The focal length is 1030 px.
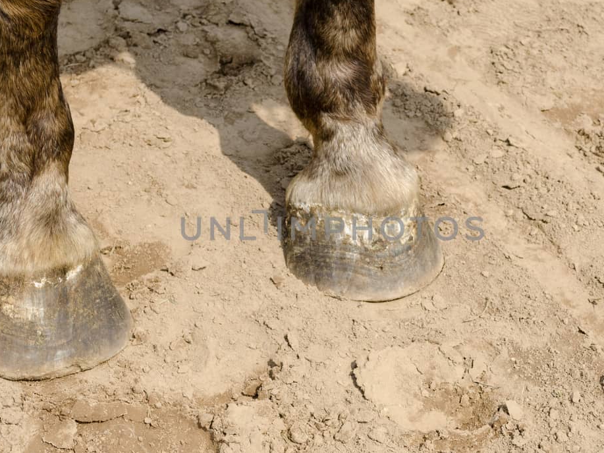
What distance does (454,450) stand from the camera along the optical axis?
2.55 meters

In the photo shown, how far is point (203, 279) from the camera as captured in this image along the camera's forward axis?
297 cm

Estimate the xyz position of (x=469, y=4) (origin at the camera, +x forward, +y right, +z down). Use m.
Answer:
(4.09, 0.67, -0.89)

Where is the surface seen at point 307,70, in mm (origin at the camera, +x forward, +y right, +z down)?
(2945, 17, -449)

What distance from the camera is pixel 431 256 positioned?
3003 millimetres

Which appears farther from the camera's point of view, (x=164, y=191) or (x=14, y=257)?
(x=164, y=191)

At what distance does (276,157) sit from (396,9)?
1031mm

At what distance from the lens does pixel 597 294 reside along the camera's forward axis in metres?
2.99

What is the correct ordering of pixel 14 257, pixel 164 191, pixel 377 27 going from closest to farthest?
1. pixel 14 257
2. pixel 164 191
3. pixel 377 27

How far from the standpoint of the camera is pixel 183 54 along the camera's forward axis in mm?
3768

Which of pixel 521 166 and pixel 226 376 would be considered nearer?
pixel 226 376

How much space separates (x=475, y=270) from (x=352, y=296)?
40 cm

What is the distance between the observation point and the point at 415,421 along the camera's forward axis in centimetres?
263

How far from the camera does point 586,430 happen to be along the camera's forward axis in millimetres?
2603

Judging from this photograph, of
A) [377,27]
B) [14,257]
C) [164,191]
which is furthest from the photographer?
[377,27]

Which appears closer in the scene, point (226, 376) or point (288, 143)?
point (226, 376)

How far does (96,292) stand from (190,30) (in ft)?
4.76

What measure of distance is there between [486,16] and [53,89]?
1.97 m

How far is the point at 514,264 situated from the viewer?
3.06m

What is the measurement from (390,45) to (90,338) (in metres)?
1.75

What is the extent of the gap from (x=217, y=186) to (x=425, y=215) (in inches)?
26.1

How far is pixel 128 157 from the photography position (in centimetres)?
334

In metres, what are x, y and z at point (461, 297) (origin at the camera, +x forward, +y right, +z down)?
(2.96, 0.46, 0.21)
